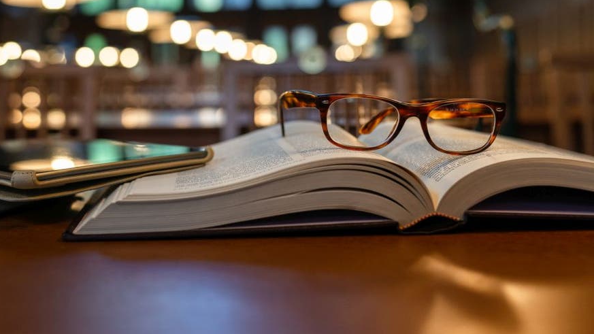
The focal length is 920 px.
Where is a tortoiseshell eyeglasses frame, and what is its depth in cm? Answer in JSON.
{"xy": [401, 110], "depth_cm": 56.5}
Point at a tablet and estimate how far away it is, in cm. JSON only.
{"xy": [51, 161], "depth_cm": 58.3}
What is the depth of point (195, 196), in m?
0.53
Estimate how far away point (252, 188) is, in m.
0.53
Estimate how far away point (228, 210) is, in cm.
53.0
